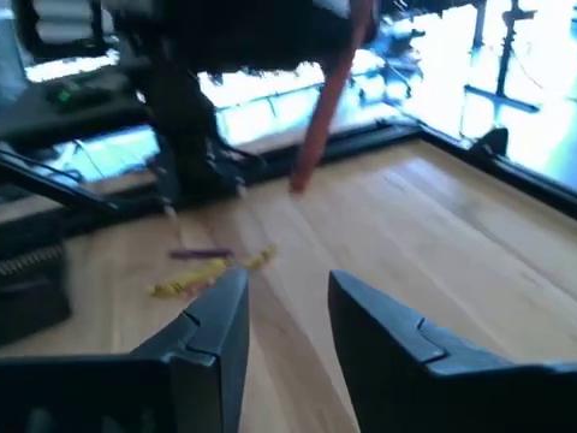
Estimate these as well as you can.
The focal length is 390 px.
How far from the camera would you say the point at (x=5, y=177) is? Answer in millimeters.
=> 465 mm.
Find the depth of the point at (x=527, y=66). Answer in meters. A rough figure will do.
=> 3.56 m.
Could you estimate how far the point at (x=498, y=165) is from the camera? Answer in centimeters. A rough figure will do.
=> 53 cm.
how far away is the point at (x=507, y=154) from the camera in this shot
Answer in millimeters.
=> 573 mm.
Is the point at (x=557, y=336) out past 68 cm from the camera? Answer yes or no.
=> No.
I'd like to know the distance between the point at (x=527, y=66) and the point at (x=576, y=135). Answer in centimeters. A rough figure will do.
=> 141 cm.
